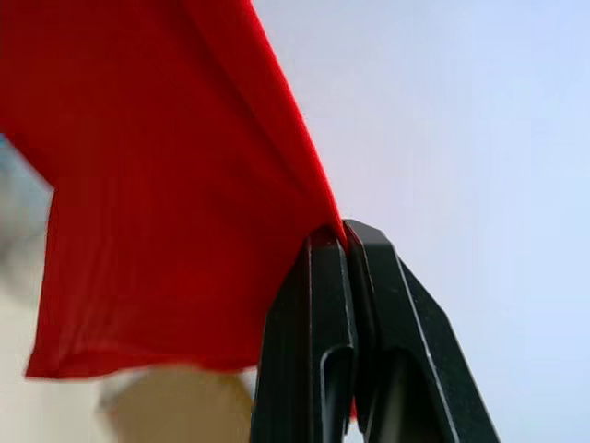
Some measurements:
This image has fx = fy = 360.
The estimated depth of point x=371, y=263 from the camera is 70 mm.
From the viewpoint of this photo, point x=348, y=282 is 69 mm away.
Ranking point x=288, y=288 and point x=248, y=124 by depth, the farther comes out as point x=248, y=124.
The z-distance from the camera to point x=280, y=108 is 76 mm.
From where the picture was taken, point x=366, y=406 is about 62 mm away.
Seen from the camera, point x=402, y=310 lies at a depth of 63 mm.
